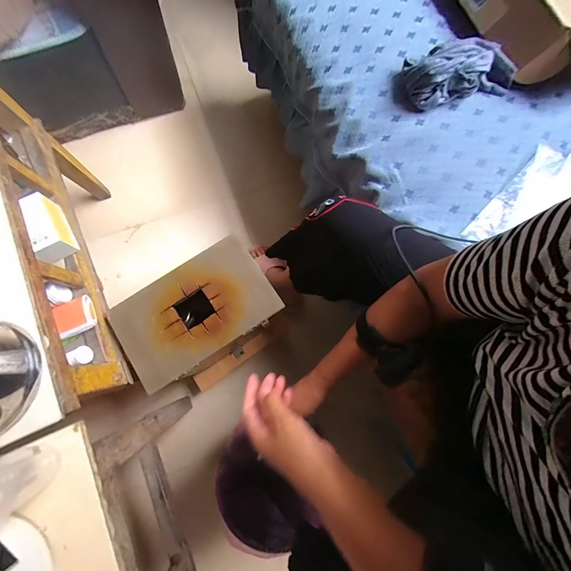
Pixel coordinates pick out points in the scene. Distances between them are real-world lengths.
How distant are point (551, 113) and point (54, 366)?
98.7 centimetres

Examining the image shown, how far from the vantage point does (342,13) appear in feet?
1.959

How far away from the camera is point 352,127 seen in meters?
0.584

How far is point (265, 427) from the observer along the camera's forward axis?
1.049 ft

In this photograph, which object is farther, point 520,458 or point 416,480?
point 416,480

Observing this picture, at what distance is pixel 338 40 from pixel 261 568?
1108 millimetres

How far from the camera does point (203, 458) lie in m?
0.792

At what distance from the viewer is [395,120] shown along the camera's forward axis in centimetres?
55.7

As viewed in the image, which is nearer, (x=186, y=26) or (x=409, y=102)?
(x=409, y=102)

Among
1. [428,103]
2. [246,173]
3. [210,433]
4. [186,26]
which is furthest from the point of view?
[186,26]

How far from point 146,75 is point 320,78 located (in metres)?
0.700

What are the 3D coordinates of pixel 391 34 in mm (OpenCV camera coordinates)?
(225, -534, 581)

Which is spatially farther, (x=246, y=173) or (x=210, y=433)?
(x=246, y=173)

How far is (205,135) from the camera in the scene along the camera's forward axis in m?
1.113

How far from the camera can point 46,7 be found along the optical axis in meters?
0.757

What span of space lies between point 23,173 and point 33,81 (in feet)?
1.821

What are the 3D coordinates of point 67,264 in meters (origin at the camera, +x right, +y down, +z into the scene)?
(-0.468, -0.045, 0.587)

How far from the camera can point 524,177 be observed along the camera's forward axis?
54.0 cm

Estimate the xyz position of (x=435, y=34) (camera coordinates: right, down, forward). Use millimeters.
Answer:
(318, -532, 580)

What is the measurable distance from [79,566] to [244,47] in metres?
1.278

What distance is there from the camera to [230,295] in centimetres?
59.4

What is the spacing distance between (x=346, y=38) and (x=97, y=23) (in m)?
0.732

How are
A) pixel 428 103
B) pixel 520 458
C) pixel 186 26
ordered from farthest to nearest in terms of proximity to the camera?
pixel 186 26 > pixel 428 103 > pixel 520 458
